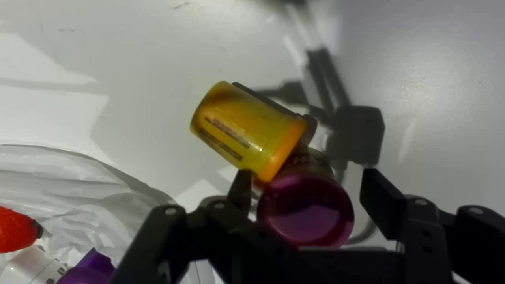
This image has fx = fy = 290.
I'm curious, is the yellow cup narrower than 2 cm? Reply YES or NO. NO.
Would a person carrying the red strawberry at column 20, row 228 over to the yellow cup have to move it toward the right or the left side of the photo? right
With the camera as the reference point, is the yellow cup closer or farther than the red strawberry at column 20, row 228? closer
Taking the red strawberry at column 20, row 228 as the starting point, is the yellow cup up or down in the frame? up
